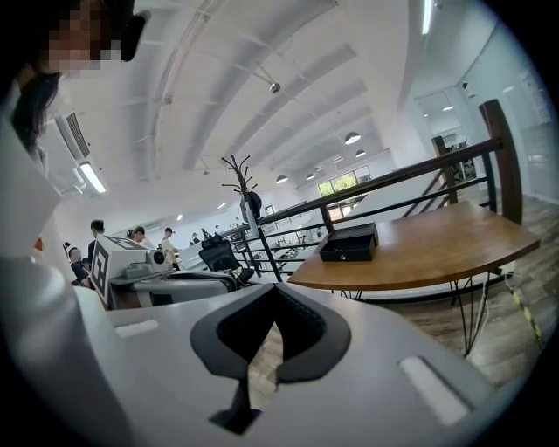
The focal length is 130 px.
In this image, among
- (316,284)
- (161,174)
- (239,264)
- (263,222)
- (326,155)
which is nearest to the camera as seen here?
(316,284)

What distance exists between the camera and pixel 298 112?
10.672ft

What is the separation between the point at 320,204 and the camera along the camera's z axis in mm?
1096

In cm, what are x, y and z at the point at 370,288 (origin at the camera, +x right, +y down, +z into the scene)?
(29.0, 21.4, 33.7)

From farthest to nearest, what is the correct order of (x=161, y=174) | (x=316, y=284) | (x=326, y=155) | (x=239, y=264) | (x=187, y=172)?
(x=326, y=155), (x=187, y=172), (x=161, y=174), (x=239, y=264), (x=316, y=284)

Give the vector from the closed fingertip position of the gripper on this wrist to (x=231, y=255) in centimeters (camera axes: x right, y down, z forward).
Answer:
(-72.2, 49.8, 187.6)

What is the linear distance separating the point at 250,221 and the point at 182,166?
399.7 centimetres

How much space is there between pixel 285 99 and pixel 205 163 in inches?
123.13

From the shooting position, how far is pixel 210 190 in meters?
4.863

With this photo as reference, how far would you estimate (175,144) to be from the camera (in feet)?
8.434

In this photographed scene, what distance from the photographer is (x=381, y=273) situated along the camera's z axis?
356mm

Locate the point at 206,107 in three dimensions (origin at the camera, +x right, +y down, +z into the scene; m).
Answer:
(-1.535, -2.421, 2.114)

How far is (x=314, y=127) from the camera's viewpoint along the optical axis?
4071 mm

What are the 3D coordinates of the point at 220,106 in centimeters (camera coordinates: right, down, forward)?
(-125.4, -249.6, 220.8)

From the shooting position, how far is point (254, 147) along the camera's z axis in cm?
429.4

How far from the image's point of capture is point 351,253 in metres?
0.494

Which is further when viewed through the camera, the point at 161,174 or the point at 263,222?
the point at 161,174

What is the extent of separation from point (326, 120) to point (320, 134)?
80.3 centimetres

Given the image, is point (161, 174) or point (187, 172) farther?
point (187, 172)

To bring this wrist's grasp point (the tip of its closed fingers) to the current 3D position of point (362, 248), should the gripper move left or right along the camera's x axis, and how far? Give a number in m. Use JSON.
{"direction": "right", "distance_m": 0.411}

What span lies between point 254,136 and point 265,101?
1.285m

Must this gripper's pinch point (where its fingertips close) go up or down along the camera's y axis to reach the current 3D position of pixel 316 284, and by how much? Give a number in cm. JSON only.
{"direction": "down", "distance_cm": 19.1}

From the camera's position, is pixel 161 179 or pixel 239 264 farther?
pixel 161 179

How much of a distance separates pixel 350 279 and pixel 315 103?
4450 mm

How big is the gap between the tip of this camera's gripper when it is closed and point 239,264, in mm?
1997

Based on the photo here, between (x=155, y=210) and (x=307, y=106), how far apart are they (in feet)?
20.606

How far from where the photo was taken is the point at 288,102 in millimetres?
2783
